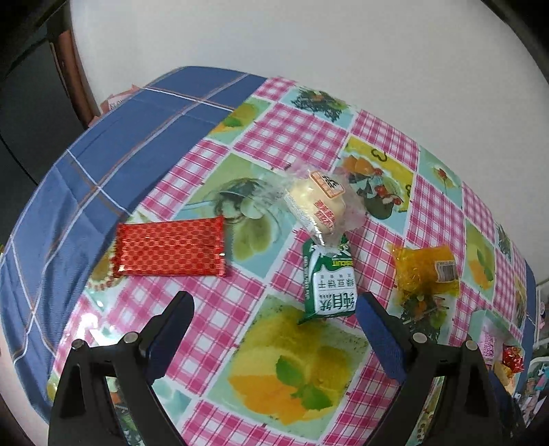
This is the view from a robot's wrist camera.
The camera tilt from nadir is 28 degrees.
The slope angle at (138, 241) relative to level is 2 degrees.
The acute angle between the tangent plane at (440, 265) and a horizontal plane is 2 degrees.
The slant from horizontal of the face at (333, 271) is 4 degrees.
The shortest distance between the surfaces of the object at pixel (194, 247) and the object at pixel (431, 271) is 16.6 cm.
